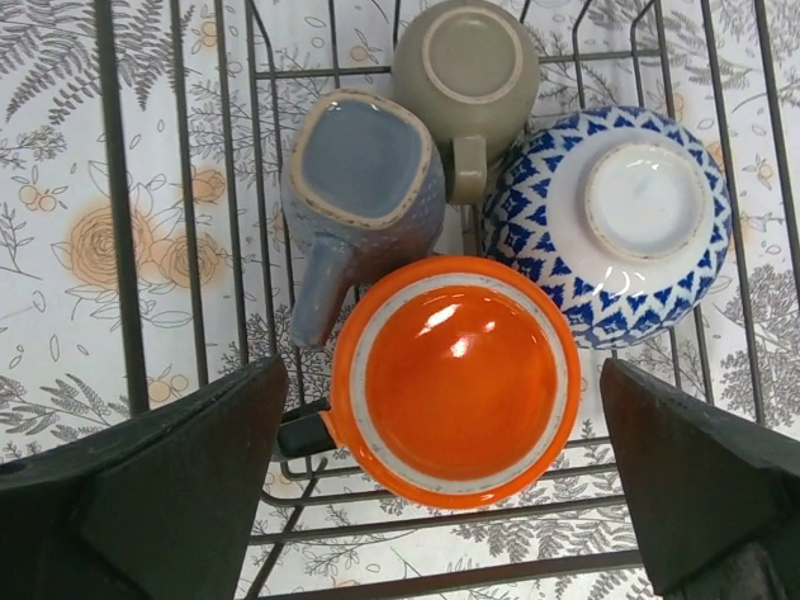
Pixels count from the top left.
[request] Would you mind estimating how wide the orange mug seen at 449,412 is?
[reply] Around 0.08m across.
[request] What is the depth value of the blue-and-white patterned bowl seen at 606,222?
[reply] The depth is 0.21m.
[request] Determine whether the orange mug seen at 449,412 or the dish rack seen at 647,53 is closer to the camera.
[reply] I'd say the orange mug.
